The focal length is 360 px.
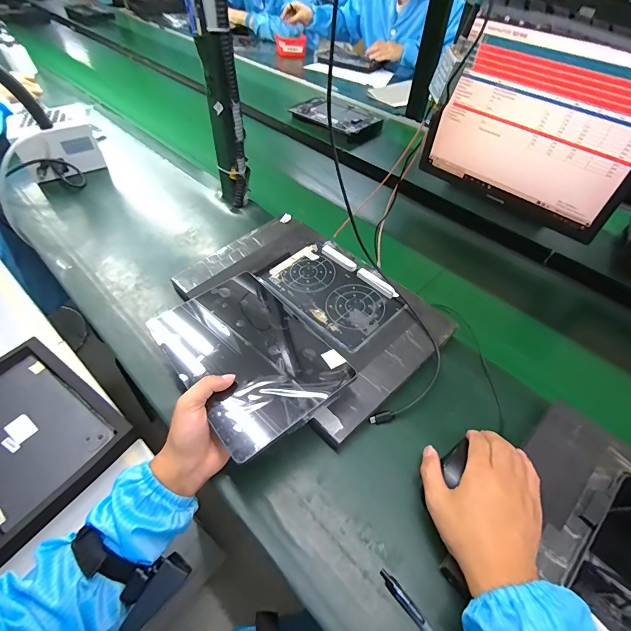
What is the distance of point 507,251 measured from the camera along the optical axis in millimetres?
809

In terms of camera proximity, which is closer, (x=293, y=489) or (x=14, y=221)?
(x=293, y=489)

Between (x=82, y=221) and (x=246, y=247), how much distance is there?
1.200 feet

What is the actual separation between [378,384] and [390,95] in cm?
114.3

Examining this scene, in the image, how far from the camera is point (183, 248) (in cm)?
68.7

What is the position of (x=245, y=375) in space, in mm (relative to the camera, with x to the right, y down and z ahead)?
(-85, 71, 435)

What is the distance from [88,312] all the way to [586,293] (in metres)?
0.91

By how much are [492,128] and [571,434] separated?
0.53 m

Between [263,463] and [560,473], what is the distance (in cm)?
34.2

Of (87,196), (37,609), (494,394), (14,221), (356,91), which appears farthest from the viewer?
(356,91)

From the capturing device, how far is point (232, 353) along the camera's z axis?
46.1cm

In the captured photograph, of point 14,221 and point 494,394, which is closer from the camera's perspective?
point 494,394

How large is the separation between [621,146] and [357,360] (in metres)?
0.52

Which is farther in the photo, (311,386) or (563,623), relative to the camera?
(311,386)

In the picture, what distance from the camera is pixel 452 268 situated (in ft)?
2.88

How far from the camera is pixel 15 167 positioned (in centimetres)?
74.7

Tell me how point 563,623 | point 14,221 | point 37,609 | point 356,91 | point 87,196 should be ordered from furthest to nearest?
point 356,91, point 87,196, point 14,221, point 37,609, point 563,623

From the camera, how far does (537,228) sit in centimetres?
81.8

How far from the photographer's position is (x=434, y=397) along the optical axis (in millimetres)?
498

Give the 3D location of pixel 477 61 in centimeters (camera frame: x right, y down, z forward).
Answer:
(28.1, -44.0, 62.7)

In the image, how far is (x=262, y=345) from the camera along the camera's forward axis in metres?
0.47

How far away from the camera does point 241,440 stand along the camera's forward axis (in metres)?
0.38

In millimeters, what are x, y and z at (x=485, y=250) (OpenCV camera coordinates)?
(391, -149, 832)
